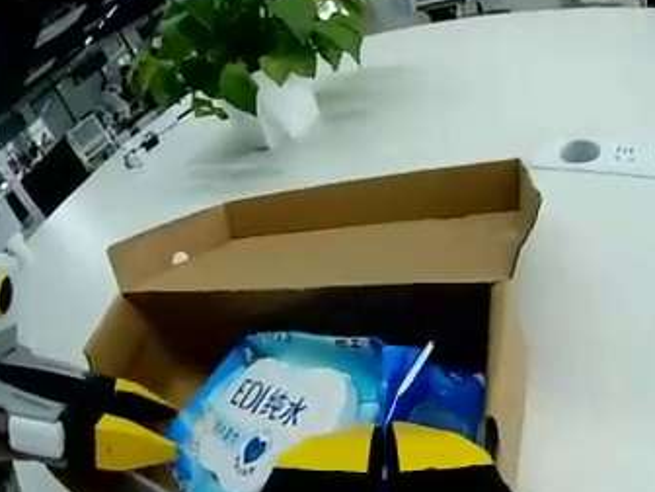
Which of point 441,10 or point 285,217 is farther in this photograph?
point 441,10

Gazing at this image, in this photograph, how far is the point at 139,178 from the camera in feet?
3.11

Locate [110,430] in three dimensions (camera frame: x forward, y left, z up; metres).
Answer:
(0.180, 0.118, -0.095)

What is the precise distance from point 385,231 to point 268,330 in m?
0.12

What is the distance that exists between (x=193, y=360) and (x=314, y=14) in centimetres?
43.7

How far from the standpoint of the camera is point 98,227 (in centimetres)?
82.6

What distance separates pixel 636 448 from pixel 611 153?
0.885 ft

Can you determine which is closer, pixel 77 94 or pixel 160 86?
pixel 160 86

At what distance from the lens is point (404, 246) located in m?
0.25

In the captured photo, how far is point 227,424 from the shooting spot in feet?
0.56

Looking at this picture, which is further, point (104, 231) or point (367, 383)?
point (104, 231)

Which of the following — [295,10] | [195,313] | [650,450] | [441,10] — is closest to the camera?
[650,450]

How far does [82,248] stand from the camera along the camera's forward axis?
2.538 ft

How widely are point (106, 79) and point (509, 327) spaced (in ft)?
21.77

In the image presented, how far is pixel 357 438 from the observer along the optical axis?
3.78 inches

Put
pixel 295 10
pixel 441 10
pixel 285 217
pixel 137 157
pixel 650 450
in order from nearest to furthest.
pixel 650 450 → pixel 285 217 → pixel 295 10 → pixel 137 157 → pixel 441 10

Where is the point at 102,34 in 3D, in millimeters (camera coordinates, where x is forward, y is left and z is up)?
(4971, 3533, 3137)

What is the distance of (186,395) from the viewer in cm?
31.7

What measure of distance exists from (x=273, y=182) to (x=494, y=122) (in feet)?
0.96

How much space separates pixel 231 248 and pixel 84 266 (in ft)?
1.61

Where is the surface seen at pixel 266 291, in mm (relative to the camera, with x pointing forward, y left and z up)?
(228, 35, -25)

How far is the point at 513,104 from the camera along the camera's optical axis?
1.436ft

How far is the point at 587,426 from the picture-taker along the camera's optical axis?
17.0cm
